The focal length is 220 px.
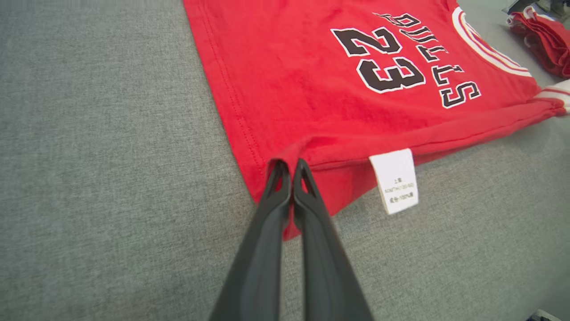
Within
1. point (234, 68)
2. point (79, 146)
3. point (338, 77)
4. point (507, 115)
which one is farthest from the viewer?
point (507, 115)

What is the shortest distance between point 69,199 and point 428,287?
0.787 ft

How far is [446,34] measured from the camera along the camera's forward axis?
0.287 metres

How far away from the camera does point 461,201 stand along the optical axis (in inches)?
7.15

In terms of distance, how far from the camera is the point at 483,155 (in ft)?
0.685

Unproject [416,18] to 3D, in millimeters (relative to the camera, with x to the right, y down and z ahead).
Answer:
(182, -183, 287)

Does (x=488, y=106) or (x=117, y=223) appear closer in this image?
(x=117, y=223)

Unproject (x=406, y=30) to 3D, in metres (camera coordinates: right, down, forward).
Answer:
(0.153, -0.150, 0.262)

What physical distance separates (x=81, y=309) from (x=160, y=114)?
4.61 inches

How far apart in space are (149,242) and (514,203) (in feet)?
1.021

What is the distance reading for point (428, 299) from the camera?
0.490 ft

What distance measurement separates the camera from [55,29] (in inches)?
6.37

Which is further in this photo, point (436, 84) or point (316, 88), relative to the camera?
point (436, 84)

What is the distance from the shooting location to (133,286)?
4.36 inches

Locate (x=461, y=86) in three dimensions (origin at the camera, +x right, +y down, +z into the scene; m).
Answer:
(0.201, -0.074, 0.237)

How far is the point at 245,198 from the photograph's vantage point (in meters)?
0.141

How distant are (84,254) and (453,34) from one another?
0.448 m

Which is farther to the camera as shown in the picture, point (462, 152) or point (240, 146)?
point (462, 152)

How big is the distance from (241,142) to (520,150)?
30.7 centimetres

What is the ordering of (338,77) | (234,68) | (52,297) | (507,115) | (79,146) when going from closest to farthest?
(52,297) → (79,146) → (234,68) → (338,77) → (507,115)

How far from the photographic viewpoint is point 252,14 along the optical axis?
20.9cm

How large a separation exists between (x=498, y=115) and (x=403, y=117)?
4.62 inches

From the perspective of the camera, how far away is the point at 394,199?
11.8cm
